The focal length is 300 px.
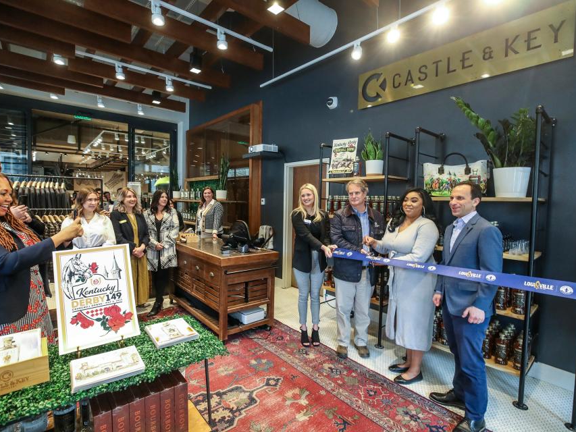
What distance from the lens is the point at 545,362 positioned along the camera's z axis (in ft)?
8.62

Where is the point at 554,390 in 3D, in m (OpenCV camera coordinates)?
(2.12, 1.39, 2.47)

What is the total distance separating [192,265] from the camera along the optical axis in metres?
3.53

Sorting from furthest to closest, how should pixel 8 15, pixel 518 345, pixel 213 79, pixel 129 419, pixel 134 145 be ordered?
pixel 134 145, pixel 213 79, pixel 8 15, pixel 518 345, pixel 129 419

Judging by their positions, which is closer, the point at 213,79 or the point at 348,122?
the point at 348,122

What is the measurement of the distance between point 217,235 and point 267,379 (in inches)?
95.1

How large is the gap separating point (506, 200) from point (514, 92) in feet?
3.54

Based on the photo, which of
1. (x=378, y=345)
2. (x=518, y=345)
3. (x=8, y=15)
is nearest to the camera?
(x=518, y=345)

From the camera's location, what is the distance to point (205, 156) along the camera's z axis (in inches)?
284

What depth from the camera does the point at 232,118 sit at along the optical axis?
623 cm

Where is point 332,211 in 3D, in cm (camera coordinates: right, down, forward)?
(54, -5, 368)

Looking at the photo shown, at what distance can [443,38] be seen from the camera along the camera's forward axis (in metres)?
3.17

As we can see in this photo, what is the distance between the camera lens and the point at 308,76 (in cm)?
463

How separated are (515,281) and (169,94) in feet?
21.4

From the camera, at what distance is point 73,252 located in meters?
1.34

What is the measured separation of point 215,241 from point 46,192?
2.60 m

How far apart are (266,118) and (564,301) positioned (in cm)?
465

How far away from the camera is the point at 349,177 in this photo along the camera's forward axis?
11.7 ft

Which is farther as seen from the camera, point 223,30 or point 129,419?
point 223,30

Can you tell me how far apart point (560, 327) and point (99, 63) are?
7.02 metres

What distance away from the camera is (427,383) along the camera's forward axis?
2507 millimetres

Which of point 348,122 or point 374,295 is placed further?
point 348,122

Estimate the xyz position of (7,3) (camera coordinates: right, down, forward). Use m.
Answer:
(-3.01, -2.28, 3.19)
